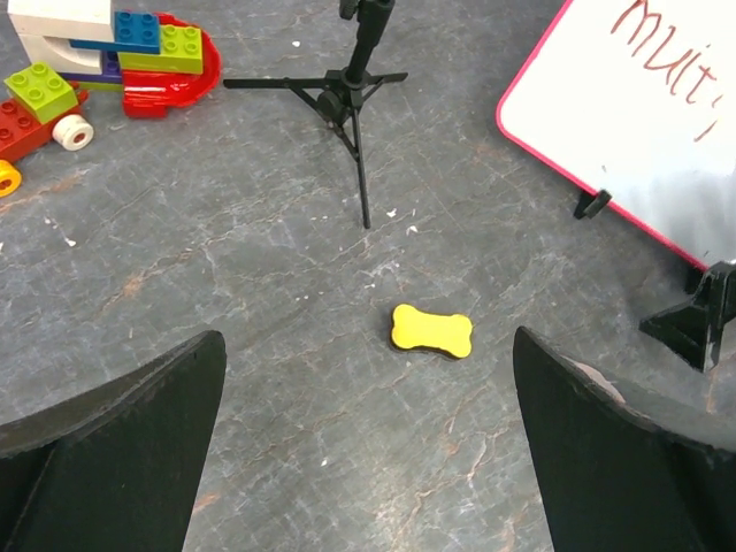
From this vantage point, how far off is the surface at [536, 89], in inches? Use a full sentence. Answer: Measured from the camera, the surface at [536, 89] is 19.5 in away.
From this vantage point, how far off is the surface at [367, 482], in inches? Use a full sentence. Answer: Measured from the camera, the surface at [367, 482] is 15.1 in away.
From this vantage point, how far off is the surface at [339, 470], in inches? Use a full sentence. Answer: Measured from the camera, the surface at [339, 470] is 15.0 in away.
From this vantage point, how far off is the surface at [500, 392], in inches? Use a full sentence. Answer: Measured from the camera, the surface at [500, 392] is 17.3 in away.
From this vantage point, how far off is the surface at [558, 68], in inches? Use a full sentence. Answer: Measured from the camera, the surface at [558, 68] is 19.3 in away.
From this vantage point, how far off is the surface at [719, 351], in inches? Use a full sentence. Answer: Measured from the camera, the surface at [719, 351] is 16.4 in away.
